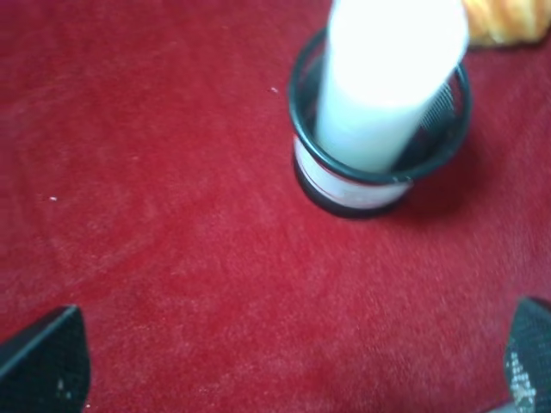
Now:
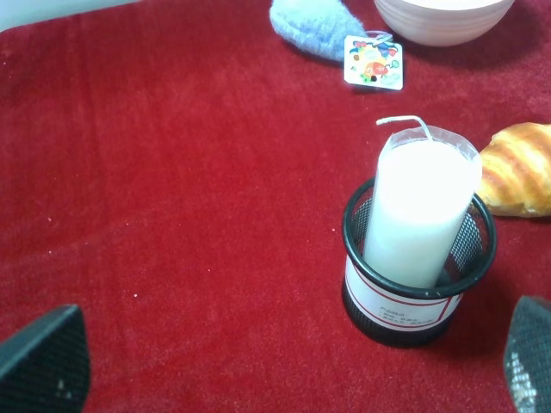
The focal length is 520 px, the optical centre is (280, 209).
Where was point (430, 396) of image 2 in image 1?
[396, 265]
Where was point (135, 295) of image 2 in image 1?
[54, 198]
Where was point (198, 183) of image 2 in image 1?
[101, 46]
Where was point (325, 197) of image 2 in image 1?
[262, 49]
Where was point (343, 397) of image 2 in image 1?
[305, 280]
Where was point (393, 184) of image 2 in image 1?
[354, 59]
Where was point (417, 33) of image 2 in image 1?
out of view
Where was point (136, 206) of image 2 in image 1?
[29, 86]
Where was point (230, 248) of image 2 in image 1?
[157, 127]
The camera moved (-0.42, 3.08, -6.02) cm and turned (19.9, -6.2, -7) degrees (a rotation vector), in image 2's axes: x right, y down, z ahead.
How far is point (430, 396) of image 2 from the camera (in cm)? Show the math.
In image 1: (396, 265)
Lens distortion: small
With the camera's turn undone = (396, 265) rotated by (-19.9, 6.2, 7) degrees = (453, 489)
Shift in y = 489 - 396 = 93 px
Pixels from centre = 489 - 209 = 280 px
Depth = (focal length · move down - pixels from centre · move ahead) / shift = (520 · 3.08 - 280 · (-6.02)) / 93 = (1601.6 - (-1685.6)) / 93 = 3287.2 / 93 = 35.3 cm
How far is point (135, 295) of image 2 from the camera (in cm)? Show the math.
In image 1: (54, 198)
Lens distortion: small
With the camera's turn undone = (54, 198) rotated by (-19.9, 6.2, 7) degrees = (102, 356)
Shift in y = 356 - 295 = 61 px
Pixels from centre = 356 - 209 = 147 px
Depth = (focal length · move down - pixels from centre · move ahead) / shift = (520 · 3.08 - 147 · (-6.02)) / 61 = (1601.6 - (-884.94)) / 61 = 2486.54 / 61 = 40.8 cm
